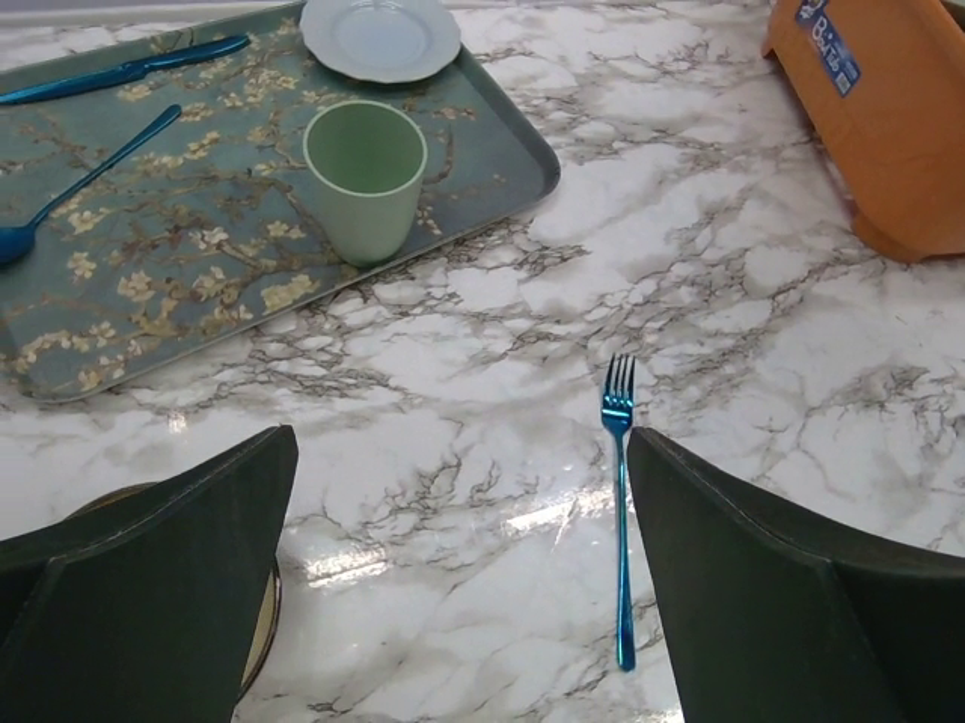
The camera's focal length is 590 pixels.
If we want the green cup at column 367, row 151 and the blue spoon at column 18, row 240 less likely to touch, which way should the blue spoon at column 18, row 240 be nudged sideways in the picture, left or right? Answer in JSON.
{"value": "left"}
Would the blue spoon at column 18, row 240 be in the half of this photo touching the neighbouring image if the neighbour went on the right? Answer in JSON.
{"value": "no"}
